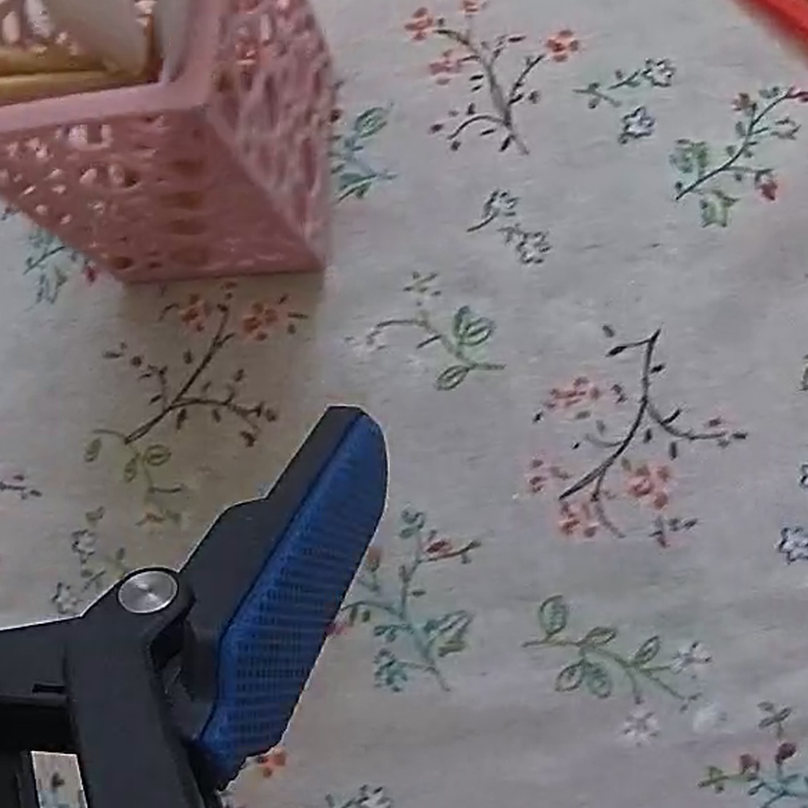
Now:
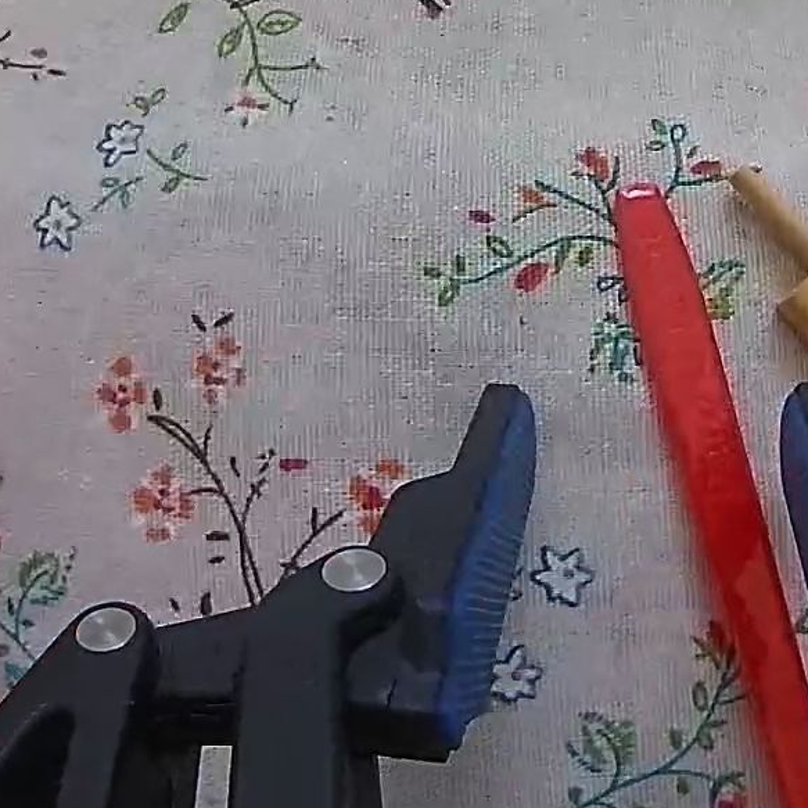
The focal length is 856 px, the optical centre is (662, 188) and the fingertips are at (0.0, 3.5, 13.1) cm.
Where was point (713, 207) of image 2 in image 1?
out of view
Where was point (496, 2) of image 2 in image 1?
out of view
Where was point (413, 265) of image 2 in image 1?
out of view
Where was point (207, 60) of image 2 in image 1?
out of view
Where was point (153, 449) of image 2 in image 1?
[439, 44]
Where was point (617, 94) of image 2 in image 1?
out of view
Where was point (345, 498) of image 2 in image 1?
[545, 49]
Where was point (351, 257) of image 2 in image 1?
out of view
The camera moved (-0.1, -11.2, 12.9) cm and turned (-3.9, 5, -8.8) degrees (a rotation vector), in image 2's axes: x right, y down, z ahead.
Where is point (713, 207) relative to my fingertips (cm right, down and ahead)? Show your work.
In image 1: out of view, so can't triangulate
Estimated depth ≈ 14.6 cm
Right of the camera = (x - centre x) * depth / focal length = (713 - 662) * 14.6 / 856 = 0.9 cm
Down from the camera = (y - centre y) * depth / focal length = (207 - 188) * 14.6 / 856 = 0.3 cm
Offset = (right, down, depth) - fingertips = (0.9, 0.3, 14.6) - (0.0, 3.5, 13.1) = (0.9, -3.2, 1.5) cm
Between the fingers? no
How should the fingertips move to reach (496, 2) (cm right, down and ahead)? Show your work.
In image 1: out of view, so can't triangulate
Estimated depth ≈ 15.2 cm
Right of the camera = (x - centre x) * depth / focal length = (496 - 662) * 15.2 / 856 = -2.9 cm
Down from the camera = (y - centre y) * depth / focal length = (2 - 188) * 15.2 / 856 = -3.3 cm
Offset = (right, down, depth) - fingertips = (-2.9, -3.3, 15.2) - (0.0, 3.5, 13.1) = (-2.9, -6.8, 2.1) cm
Between the fingers? no
